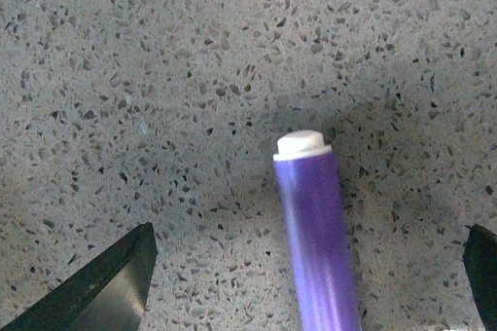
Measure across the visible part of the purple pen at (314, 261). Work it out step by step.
Physical size: about 1.5 cm
Edge pixels: (292, 265), (350, 255)
Apparent size = sqrt((350 - 292)^2 + (265 - 255)^2) = 59 px
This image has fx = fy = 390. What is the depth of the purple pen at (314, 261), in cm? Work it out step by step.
Distance from the camera = focal length * physical size / apparent size = 390 * 1.5 / 59 = 9.9 cm
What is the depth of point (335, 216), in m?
0.097
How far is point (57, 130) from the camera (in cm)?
11.4
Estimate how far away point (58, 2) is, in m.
0.111
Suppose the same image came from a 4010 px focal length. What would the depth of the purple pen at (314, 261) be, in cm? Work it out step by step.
Distance from the camera = focal length * physical size / apparent size = 4010 * 1.5 / 59 = 101.9 cm
